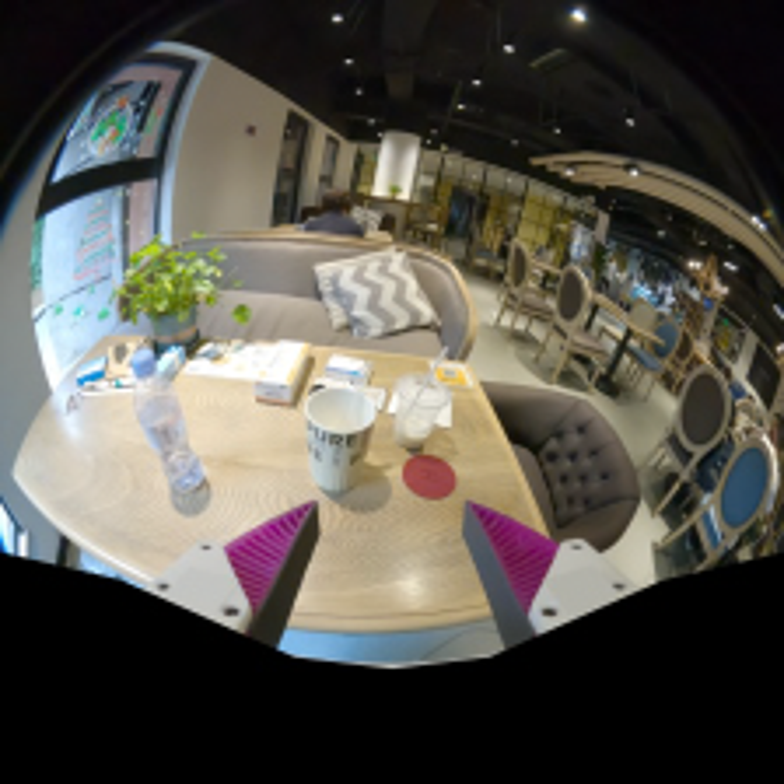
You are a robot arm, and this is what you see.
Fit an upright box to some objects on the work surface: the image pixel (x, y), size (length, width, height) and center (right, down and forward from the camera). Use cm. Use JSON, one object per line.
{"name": "white paper cup", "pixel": [337, 425], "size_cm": [9.0, 8.9, 13.0], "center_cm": [-7.8, 7.3, 41.5]}

